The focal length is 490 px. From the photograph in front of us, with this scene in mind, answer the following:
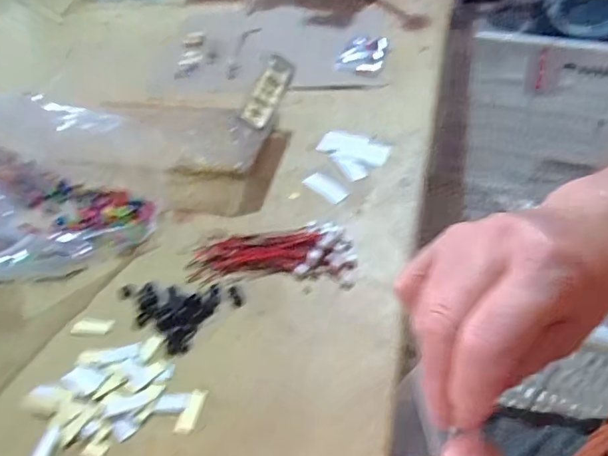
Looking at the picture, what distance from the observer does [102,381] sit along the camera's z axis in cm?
34.9

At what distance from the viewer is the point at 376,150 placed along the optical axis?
0.511 metres

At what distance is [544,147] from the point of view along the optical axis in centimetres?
96.4

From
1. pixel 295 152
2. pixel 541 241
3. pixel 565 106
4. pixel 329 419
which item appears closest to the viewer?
pixel 541 241

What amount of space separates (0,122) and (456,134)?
81.5 cm

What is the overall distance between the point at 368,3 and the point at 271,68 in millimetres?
335

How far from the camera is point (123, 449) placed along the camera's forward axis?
31.2 centimetres

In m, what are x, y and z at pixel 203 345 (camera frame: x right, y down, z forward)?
(-0.074, 0.088, 0.366)

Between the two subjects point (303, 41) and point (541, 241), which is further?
point (303, 41)

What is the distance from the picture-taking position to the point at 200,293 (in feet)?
1.292

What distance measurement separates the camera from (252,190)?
0.477m

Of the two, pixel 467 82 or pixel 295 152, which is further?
pixel 467 82

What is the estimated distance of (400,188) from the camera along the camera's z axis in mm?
466

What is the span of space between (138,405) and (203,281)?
0.360ft

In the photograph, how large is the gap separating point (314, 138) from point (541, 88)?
0.579 metres

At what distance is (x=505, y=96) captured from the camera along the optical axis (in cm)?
93.1

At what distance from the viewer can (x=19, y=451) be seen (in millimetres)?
319

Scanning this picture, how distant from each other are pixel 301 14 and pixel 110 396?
0.602 metres

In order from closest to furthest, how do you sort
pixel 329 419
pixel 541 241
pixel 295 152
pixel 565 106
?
pixel 541 241
pixel 329 419
pixel 295 152
pixel 565 106

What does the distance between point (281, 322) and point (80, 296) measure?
0.170m

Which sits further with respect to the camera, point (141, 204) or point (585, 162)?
point (585, 162)

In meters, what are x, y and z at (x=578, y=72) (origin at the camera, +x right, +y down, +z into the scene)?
(0.482, -0.269, 0.862)

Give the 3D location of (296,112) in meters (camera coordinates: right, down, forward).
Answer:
(-0.006, -0.127, 0.573)
